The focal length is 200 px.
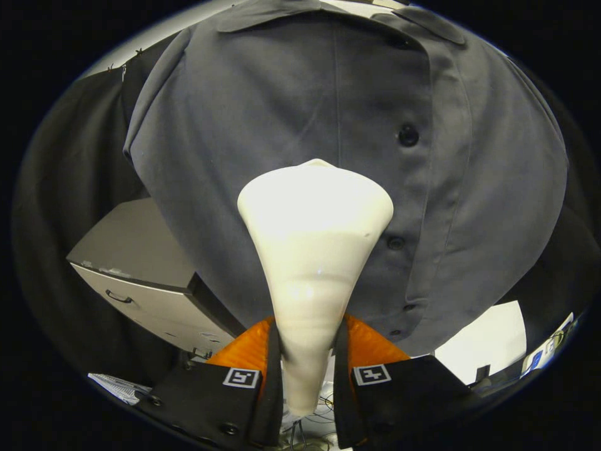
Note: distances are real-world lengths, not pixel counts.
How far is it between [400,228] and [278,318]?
118mm

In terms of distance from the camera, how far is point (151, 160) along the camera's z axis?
13.7 cm

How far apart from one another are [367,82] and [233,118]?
0.324 ft

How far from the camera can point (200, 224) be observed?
0.577 feet

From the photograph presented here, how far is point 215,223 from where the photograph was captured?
176 mm

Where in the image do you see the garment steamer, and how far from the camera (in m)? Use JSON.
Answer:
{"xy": [312, 250], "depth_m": 0.112}

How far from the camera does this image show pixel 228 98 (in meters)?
0.11

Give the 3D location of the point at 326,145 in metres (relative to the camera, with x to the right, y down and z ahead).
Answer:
(0.017, -0.061, 0.124)

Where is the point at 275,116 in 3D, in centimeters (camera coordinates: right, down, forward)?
(-1.8, -8.6, 11.9)

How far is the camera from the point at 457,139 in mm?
100

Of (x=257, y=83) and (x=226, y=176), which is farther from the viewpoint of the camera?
(x=226, y=176)

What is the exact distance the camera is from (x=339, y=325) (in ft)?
0.36

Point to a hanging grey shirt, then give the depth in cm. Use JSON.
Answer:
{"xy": [252, 125], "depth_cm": 12.4}

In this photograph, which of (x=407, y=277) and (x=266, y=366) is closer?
(x=266, y=366)

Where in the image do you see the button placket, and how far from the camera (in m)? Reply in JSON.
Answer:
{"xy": [405, 188], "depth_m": 0.131}

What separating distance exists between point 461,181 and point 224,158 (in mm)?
190

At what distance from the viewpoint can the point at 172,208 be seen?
164 mm

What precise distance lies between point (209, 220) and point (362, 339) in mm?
165

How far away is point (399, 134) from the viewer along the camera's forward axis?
111mm

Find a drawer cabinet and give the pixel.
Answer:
[139, 275]

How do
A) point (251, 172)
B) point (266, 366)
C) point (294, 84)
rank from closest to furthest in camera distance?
point (266, 366) → point (294, 84) → point (251, 172)
